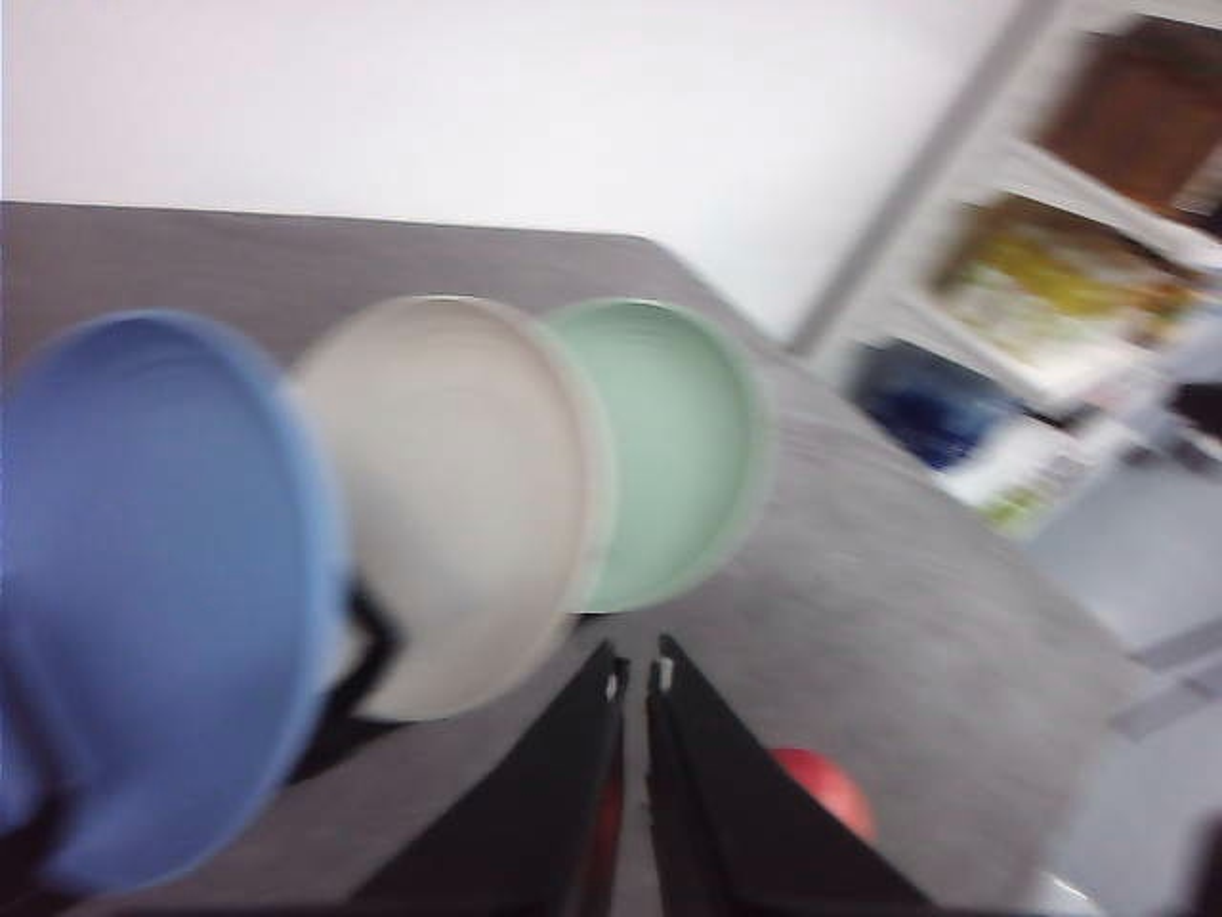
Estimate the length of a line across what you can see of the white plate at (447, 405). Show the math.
Real size ≈ 19.4 cm
Edges: (425, 298), (504, 690)
Size in the image = √((504 - 425)² + (690 - 298)²) = 400 px
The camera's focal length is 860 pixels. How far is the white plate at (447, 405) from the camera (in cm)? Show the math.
Depth = focal length × real size / size in the image = 860 × 19.4 / 400 = 41.7 cm
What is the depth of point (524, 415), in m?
0.424
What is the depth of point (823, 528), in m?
0.798
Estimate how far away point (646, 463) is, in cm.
56.1
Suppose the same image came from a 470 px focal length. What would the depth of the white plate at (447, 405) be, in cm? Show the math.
Depth = focal length × real size / size in the image = 470 × 19.4 / 400 = 22.8 cm
